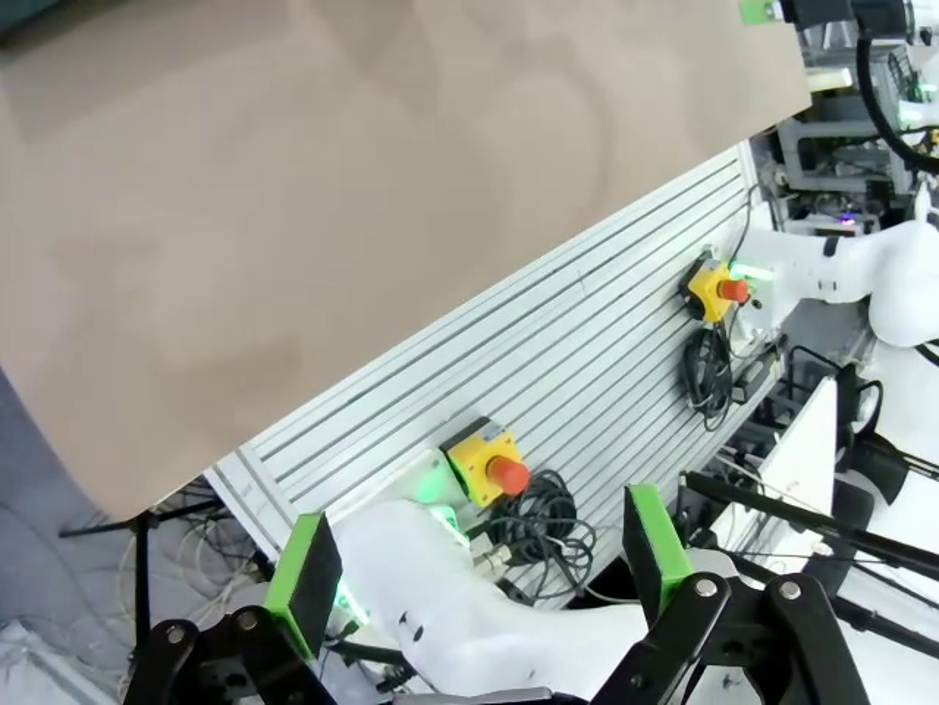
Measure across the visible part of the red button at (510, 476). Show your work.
Real size ≈ 5.1 cm
Edge pixels: (487, 465), (527, 484)
Size in pixels = sqrt((527 - 487)^2 + (484 - 465)^2) = 44 px
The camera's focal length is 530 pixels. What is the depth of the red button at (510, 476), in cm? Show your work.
Depth = focal length * real size / size in pixels = 530 * 5.1 / 44 = 61.4 cm
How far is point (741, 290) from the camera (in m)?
0.78
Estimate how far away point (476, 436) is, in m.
0.64
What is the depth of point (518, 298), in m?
0.67
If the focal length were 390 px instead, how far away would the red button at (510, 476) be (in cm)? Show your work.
Depth = focal length * real size / size in pixels = 390 * 5.1 / 44 = 45.2 cm
